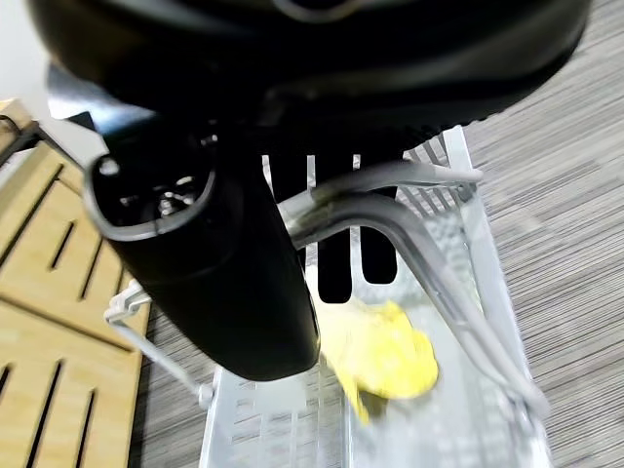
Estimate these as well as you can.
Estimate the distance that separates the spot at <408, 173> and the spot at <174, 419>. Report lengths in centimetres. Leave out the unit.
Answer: 87.9
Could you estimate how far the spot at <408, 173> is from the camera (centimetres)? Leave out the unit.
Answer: 9.1
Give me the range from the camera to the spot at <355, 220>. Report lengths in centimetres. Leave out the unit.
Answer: 9.1
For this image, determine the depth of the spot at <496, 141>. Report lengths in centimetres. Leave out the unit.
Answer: 86.7
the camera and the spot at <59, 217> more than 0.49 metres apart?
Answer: yep
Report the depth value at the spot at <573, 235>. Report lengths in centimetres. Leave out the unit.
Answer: 61.8
